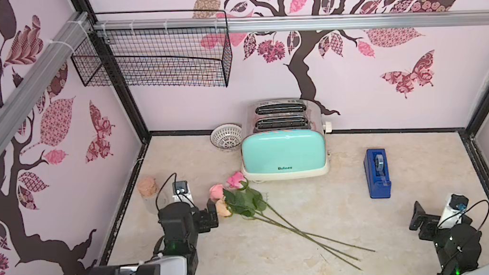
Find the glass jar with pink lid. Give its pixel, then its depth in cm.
(147, 184), 95.2 cm
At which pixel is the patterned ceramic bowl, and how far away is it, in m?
(225, 136), 1.193 m
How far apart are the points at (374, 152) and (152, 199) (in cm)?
67.9
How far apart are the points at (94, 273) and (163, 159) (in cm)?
72.2
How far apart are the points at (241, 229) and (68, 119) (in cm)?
52.5
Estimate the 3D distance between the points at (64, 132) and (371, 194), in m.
0.846
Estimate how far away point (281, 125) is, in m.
1.024
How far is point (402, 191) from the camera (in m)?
1.082
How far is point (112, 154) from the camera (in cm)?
107.2
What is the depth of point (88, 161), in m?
0.953
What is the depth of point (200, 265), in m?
0.929
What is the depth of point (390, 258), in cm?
93.7
